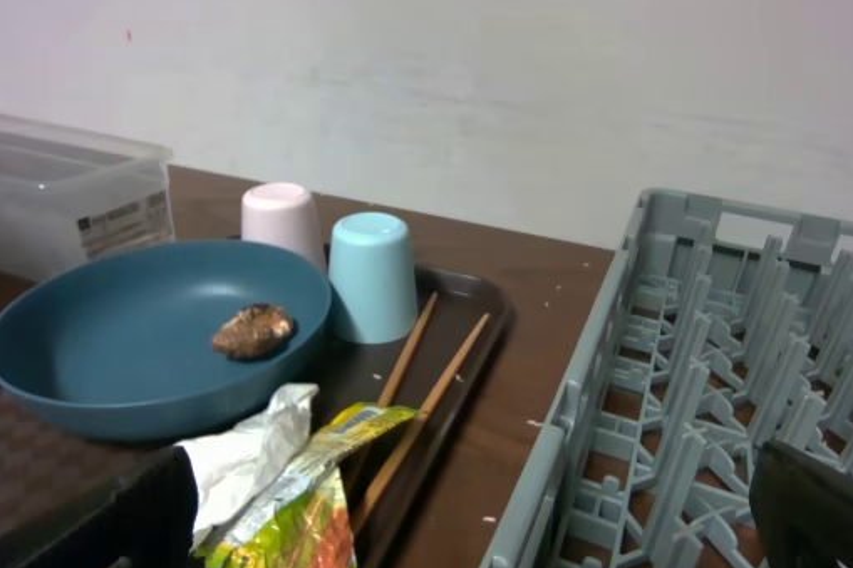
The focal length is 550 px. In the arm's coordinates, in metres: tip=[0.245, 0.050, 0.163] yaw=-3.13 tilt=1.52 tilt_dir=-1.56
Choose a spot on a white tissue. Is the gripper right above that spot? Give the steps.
White tissue: at (240, 456)
Where the gripper would land: below the image
Gap right in the image: about -0.112 m
Gap up in the image: about 0.129 m
Image right, in the arm's axes = (cos(yaw), sin(yaw)) = (cos(-3.13), sin(-3.13)) = (-1.000, -0.012)
Image up, in the arm's axes = (-sin(yaw), cos(yaw)) = (0.012, -1.000)
Move = gap right * image right + gap up * image up = -0.112 * (-1.000, -0.012) + 0.129 * (0.012, -1.000) = (0.114, -0.128) m
Goal = tip + move = (0.245, 0.050) + (0.114, -0.128) = (0.359, -0.078) m
Length of the move = sqrt(0.114^2 + (-0.128)^2) = 0.171 m
Lined up (within 0.02 m)? 0.171 >= 0.02, so no
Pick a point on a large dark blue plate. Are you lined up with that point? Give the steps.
Large dark blue plate: at (99, 352)
Where the gripper would land: below the image
Gap right in the image: about -0.258 m
Gap up in the image: about 0.243 m
Image right, in the arm's axes = (cos(yaw), sin(yaw)) = (cos(-3.13), sin(-3.13)) = (-1.000, -0.012)
Image up, in the arm's axes = (-sin(yaw), cos(yaw)) = (0.012, -1.000)
Move = gap right * image right + gap up * image up = -0.258 * (-1.000, -0.012) + 0.243 * (0.012, -1.000) = (0.261, -0.240) m
Goal = tip + move = (0.245, 0.050) + (0.261, -0.240) = (0.506, -0.190) m
Length of the move = sqrt(0.261^2 + (-0.240)^2) = 0.355 m
Lined up (within 0.02 m)? 0.355 >= 0.02, so no
